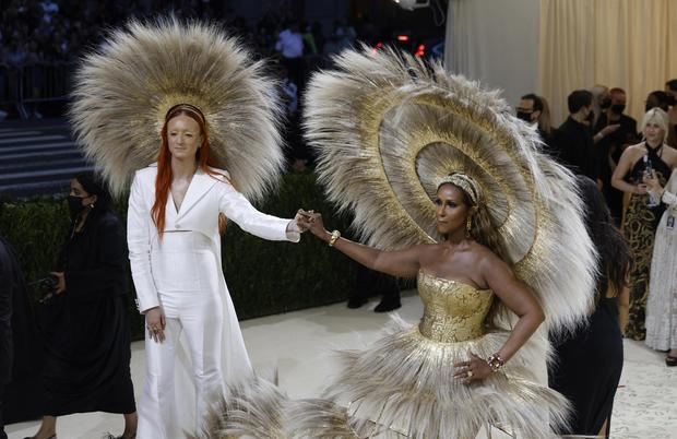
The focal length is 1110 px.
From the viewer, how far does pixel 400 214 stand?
4.50 metres

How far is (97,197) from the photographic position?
567 cm

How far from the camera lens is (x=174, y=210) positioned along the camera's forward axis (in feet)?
16.5

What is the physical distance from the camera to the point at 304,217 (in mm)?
4582

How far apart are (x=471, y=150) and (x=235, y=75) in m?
1.60

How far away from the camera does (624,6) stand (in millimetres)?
10438

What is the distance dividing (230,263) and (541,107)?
2.70m

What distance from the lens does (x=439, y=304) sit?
13.7ft

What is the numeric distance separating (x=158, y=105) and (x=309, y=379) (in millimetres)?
2486

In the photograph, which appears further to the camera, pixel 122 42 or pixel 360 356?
pixel 122 42

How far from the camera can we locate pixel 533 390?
4160mm

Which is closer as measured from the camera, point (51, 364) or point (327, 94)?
point (327, 94)

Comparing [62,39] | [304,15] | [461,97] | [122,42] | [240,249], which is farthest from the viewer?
[304,15]

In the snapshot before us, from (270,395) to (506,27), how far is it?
6200mm

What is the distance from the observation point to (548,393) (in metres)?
4.16

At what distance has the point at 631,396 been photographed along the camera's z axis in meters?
6.87

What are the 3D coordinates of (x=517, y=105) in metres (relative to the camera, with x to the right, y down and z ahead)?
(1.64, -1.05, 10.25)

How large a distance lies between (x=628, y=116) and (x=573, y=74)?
0.66 m

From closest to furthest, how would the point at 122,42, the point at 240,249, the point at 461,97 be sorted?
the point at 461,97 → the point at 122,42 → the point at 240,249

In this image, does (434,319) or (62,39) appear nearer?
(434,319)

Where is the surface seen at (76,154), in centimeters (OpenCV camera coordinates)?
(-291, -72, 1236)

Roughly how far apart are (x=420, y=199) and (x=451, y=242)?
294 mm

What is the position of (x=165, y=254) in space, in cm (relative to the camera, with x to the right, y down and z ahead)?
(-78, 16, 502)
